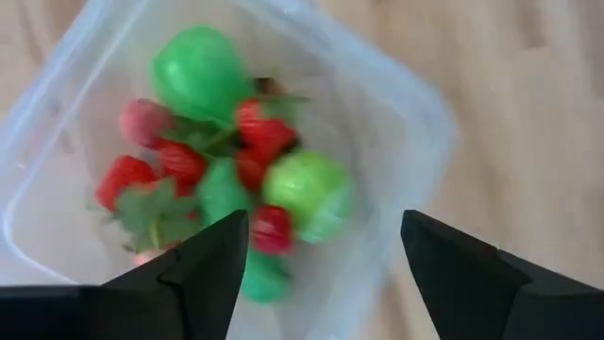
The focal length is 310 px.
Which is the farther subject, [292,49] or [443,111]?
[443,111]

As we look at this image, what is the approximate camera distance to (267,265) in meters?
0.17

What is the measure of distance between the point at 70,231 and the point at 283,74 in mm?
167

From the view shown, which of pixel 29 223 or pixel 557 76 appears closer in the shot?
pixel 29 223

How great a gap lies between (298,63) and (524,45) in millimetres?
188

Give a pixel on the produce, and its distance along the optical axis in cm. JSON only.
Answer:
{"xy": [230, 170], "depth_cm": 16.2}

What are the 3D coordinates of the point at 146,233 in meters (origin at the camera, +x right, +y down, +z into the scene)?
(-0.080, 0.031, 0.153)

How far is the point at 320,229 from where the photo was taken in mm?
172

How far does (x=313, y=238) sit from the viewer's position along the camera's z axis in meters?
0.18

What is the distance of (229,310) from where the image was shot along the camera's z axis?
0.281 ft

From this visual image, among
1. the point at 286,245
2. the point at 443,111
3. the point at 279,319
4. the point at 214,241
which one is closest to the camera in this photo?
the point at 214,241

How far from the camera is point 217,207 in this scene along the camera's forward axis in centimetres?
15.8

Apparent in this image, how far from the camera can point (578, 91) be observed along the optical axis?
257 mm

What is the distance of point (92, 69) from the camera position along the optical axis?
0.608 ft

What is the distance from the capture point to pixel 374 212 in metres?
0.22

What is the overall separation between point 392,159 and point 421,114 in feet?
0.13

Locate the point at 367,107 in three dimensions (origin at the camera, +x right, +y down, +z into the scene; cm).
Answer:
(4.5, -4.7, 21.8)

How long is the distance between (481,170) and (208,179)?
206 millimetres
